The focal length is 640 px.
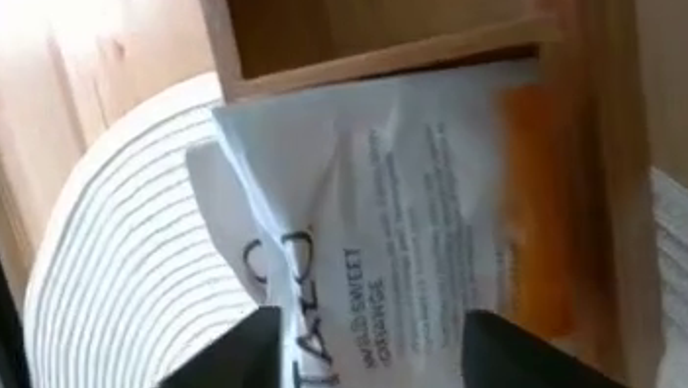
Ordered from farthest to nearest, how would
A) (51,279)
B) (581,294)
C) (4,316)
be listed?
(4,316), (51,279), (581,294)

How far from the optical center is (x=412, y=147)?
0.123 metres

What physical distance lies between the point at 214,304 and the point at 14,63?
13.2 centimetres

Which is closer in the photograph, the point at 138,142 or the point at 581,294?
the point at 581,294

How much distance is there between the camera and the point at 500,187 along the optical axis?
12.9cm

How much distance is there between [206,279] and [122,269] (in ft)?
0.155

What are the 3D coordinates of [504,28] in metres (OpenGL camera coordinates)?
(0.028, 0.028, -0.112)

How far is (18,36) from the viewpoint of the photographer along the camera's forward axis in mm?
254

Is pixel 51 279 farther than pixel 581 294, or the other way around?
pixel 51 279

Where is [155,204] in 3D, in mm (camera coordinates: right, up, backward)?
(-71, -4, -238)

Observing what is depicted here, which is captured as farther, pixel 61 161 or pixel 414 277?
pixel 61 161

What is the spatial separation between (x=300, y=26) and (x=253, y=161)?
5.6 centimetres

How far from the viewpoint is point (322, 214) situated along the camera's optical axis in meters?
0.118

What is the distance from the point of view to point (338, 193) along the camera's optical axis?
0.389 feet

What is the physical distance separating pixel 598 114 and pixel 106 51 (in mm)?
180

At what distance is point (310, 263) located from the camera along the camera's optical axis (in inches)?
4.64

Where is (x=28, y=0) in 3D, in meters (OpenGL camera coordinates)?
(-0.122, 0.074, -0.245)

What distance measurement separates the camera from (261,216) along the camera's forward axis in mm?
117

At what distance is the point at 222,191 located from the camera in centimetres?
12.5

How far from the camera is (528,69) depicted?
12.0 cm

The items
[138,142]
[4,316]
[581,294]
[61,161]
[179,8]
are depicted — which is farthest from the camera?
[4,316]
